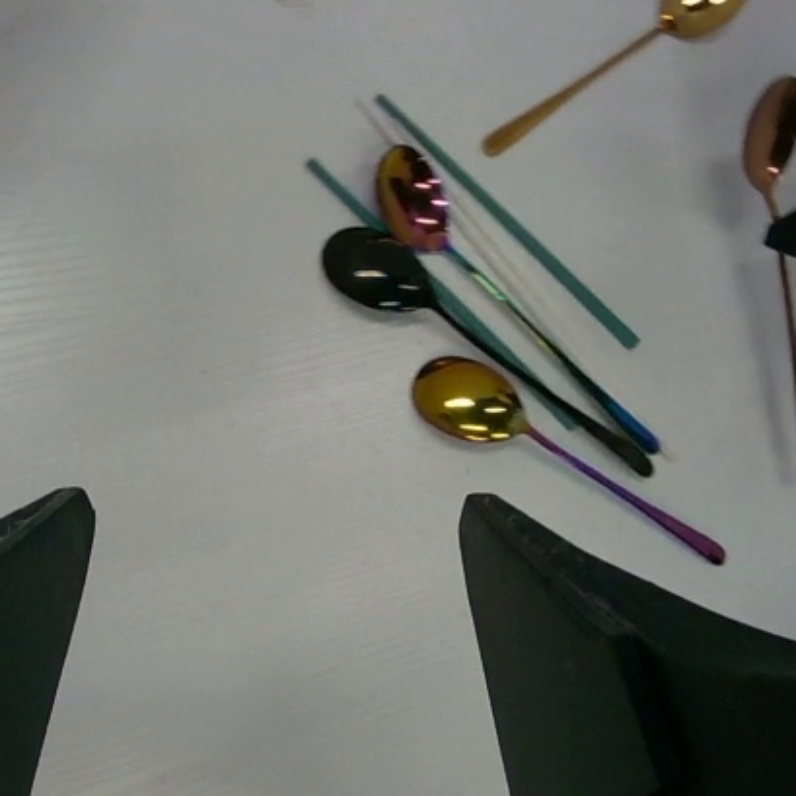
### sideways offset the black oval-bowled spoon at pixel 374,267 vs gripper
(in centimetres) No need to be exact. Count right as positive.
4

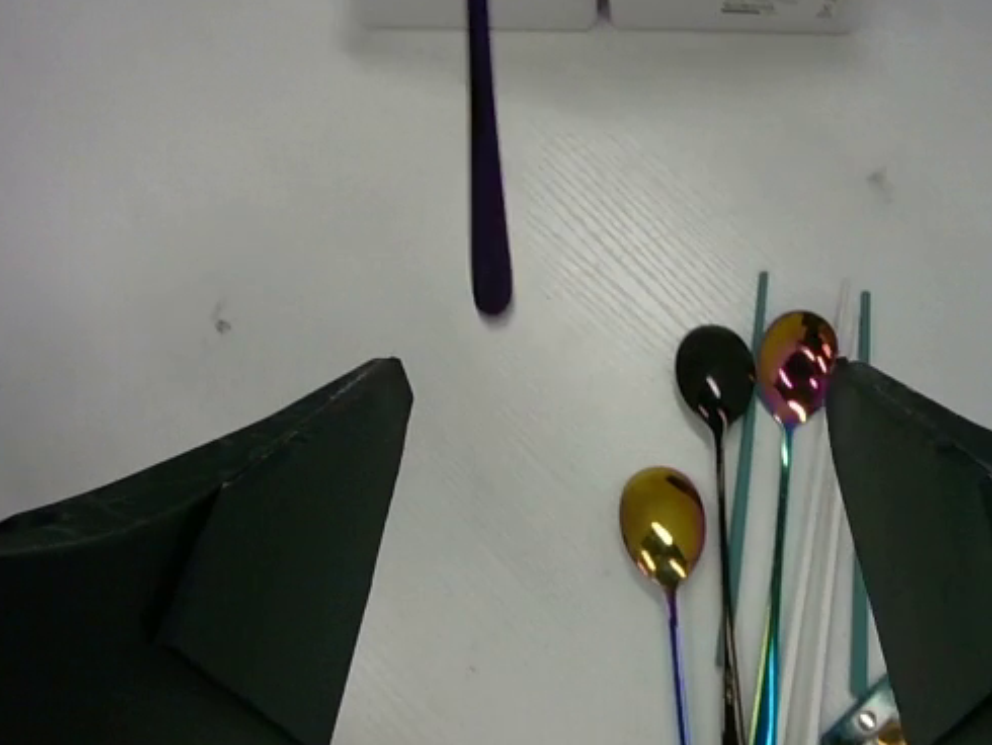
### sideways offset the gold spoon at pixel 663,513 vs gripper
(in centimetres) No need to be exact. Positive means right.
2

